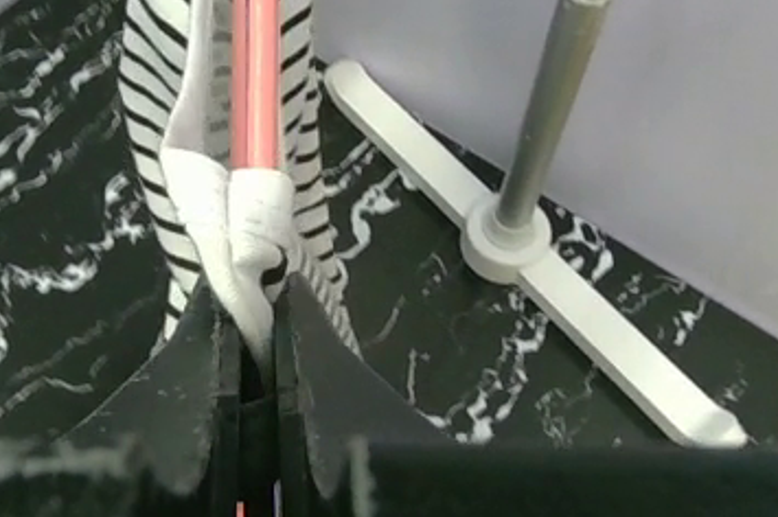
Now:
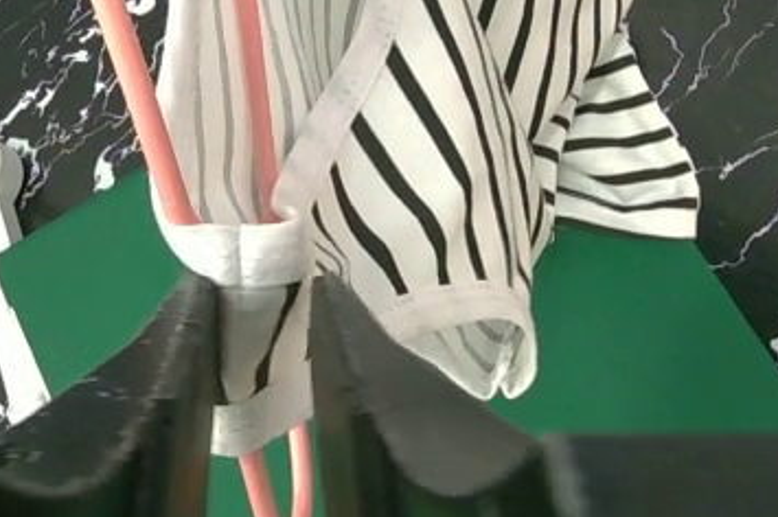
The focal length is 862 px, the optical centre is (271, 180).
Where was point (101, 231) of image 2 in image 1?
out of view
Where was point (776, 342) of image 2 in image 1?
out of view
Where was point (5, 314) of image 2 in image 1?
out of view
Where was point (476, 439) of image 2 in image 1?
on the gripper
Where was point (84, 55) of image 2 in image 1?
out of view
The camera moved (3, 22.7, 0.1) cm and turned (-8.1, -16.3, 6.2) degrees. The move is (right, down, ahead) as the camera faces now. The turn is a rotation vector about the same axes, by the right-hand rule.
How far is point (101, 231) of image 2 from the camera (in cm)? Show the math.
Match in image 1: out of view, so can't triangulate
Depth ≈ 45.9 cm
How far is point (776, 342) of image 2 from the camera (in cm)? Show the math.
Match in image 1: out of view, so can't triangulate
Depth ≈ 38.9 cm
